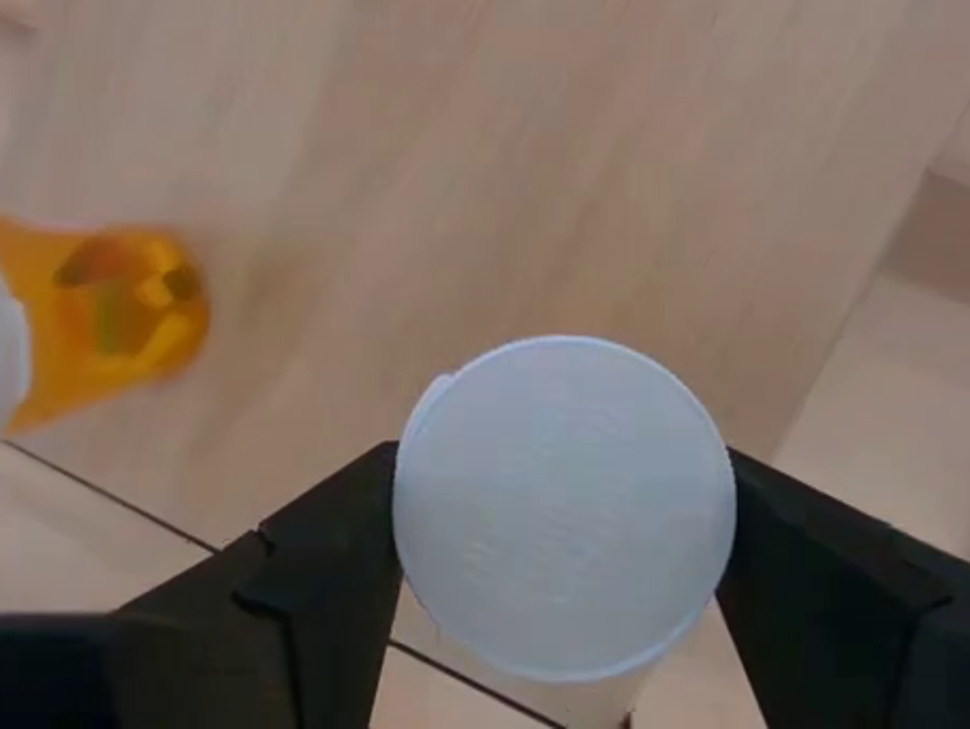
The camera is 16 centimetres above the floor.
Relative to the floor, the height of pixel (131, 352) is 2 centimetres.
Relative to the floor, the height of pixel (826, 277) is 0 centimetres.
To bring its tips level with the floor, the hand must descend 5 centimetres.
